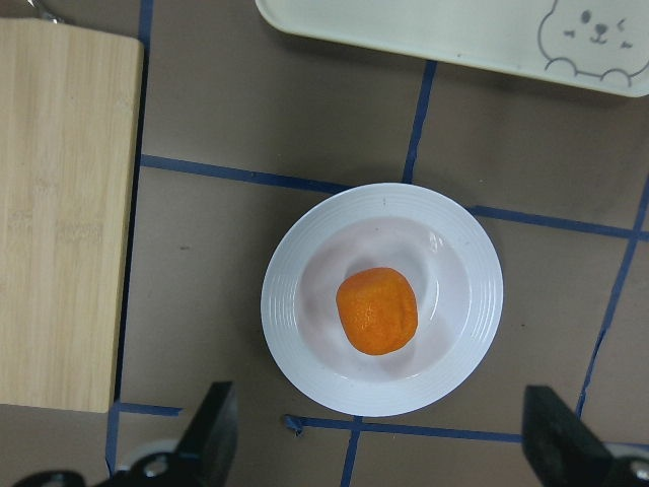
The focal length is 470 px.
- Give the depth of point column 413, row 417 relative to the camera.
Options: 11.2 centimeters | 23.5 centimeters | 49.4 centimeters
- 49.4 centimeters
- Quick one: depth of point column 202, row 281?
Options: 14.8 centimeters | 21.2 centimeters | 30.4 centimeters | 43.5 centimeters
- 43.5 centimeters
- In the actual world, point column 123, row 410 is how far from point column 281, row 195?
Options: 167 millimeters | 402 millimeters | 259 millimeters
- 259 millimeters
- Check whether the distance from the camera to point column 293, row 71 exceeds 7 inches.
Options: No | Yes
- Yes
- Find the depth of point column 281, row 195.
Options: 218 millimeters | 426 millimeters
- 426 millimeters
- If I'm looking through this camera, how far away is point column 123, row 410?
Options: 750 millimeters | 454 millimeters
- 454 millimeters
